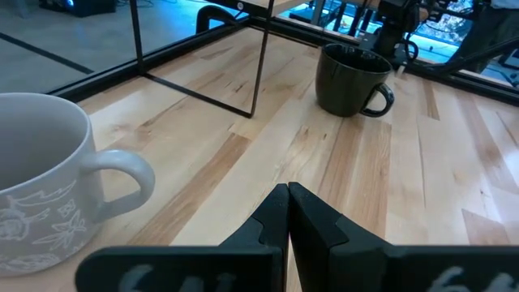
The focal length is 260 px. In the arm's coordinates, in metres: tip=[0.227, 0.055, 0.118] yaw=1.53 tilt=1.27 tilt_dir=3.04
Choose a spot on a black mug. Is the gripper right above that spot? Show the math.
Black mug: at (353, 70)
Where the gripper would land: below the image
Gap right in the image ~ 0.124 m
Gap up in the image ~ 0.278 m
Image right, in the arm's axes = (cos(yaw), sin(yaw)) = (cos(1.53), sin(1.53)) = (0.041, 0.999)
Image up, in the arm's axes = (-sin(yaw), cos(yaw)) = (-0.999, 0.041)
Move = gap right * image right + gap up * image up = 0.124 * (0.041, 0.999) + 0.278 * (-0.999, 0.041) = (-0.273, 0.135) m
Target = tip + move = (0.227, 0.055) + (-0.273, 0.135) = (-0.046, 0.190) m
Distance to move = sqrt((-0.273)**2 + 0.135**2) = 0.305 m
Lined up (within 0.02 m)? 0.305 >= 0.02, so no
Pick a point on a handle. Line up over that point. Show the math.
Handle: at (381, 88)
Where the gripper would land: below the image
Gap right in the image ~ 0.180 m
Gap up in the image ~ 0.289 m
Image right, in the arm's axes = (cos(yaw), sin(yaw)) = (cos(1.53), sin(1.53)) = (0.041, 0.999)
Image up, in the arm's axes = (-sin(yaw), cos(yaw)) = (-0.999, 0.041)
Move = gap right * image right + gap up * image up = 0.180 * (0.041, 0.999) + 0.289 * (-0.999, 0.041) = (-0.281, 0.192) m
Target = tip + move = (0.227, 0.055) + (-0.281, 0.192) = (-0.054, 0.247) m
Distance to move = sqrt((-0.281)**2 + 0.192**2) = 0.340 m
Lined up already (within 0.02 m)? 0.340 >= 0.02, so no
